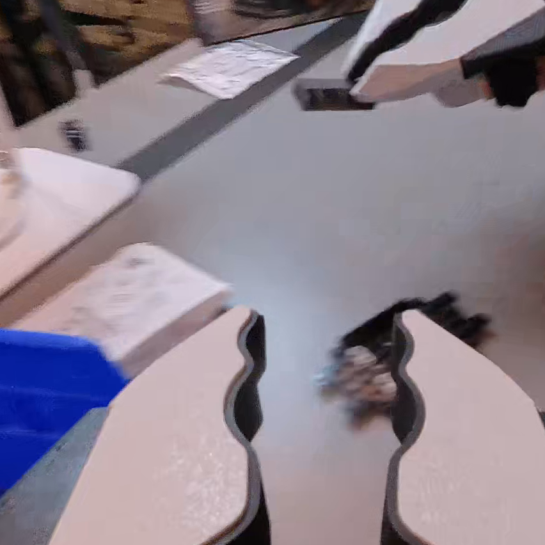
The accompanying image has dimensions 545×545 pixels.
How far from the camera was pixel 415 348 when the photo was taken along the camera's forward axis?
105 millimetres

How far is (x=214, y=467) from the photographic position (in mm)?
77

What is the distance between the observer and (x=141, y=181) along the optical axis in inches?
17.82

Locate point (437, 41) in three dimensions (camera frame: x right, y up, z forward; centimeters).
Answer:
(7.8, 10.4, 25.1)

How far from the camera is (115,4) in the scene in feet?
10.819

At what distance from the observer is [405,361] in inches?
3.98

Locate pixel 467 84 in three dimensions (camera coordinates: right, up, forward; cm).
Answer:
(10.2, 9.4, 27.1)

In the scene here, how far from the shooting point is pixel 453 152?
41.2 centimetres

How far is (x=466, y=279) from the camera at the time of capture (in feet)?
0.999

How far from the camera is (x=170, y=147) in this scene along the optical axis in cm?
49.0

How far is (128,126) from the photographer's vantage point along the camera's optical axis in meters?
0.533
